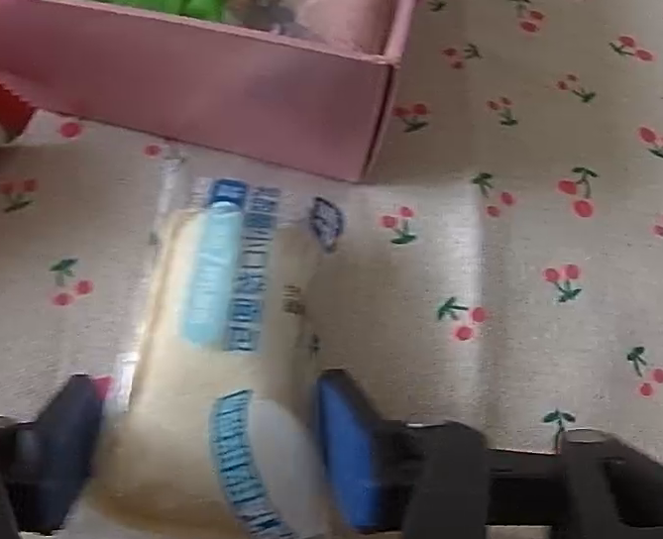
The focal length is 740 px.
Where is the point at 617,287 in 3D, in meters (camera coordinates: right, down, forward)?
(0.079, 0.006, 0.194)

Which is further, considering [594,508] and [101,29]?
[101,29]

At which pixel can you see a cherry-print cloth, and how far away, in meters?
(656,272), 0.198 meters

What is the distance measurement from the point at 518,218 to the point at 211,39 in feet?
0.316

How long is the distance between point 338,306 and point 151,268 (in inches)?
1.87

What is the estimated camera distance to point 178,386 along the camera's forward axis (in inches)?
4.99

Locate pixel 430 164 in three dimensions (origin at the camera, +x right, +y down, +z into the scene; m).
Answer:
(0.029, -0.029, 0.208)

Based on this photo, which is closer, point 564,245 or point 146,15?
point 146,15

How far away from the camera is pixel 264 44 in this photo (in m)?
0.165

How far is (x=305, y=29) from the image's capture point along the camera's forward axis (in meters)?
0.195

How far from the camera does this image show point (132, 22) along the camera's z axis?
0.166 metres

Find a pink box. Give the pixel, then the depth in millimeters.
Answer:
(211,82), 179 millimeters

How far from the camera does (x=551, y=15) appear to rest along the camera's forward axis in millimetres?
252

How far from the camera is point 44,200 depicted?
0.618 ft

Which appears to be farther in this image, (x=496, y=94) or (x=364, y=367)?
(x=496, y=94)

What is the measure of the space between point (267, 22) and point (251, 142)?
0.033 m

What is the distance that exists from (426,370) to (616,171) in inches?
3.67

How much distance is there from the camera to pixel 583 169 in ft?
0.703

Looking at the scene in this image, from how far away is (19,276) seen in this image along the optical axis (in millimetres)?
176
